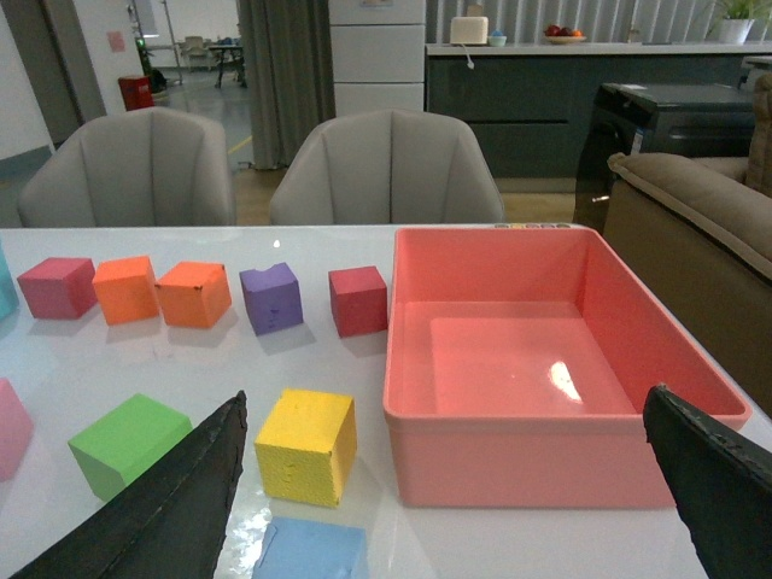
**Do I correct left or right to get aligned with the blue block seen at (x=302, y=549)?**
left

**The blue block seen at (x=302, y=549): how far in front of the fingers, along the direction the hand points in meters?**
around 0.096 m

**How far is the fingertip position from the yellow cube seen at (x=306, y=439) in meters?**
around 0.274 m

